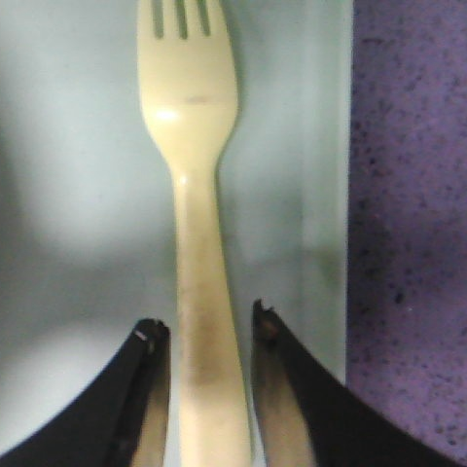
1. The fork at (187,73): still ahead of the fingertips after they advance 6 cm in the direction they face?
No.
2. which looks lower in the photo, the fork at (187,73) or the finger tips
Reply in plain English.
The finger tips are lower in the photo.
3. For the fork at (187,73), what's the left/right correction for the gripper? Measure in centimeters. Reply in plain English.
It's 0.7 cm left.
